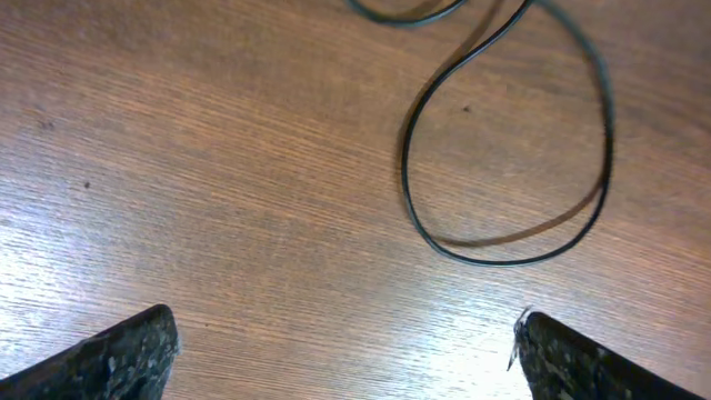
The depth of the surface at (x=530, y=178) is one hundred ninety-nine millimetres.
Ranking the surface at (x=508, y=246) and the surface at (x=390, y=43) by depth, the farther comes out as the surface at (x=508, y=246).
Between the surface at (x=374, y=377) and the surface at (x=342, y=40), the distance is one hundred eighty-four millimetres.
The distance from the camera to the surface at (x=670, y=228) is two hundred eighteen millimetres.
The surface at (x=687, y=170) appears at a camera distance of two hundred twelve millimetres.
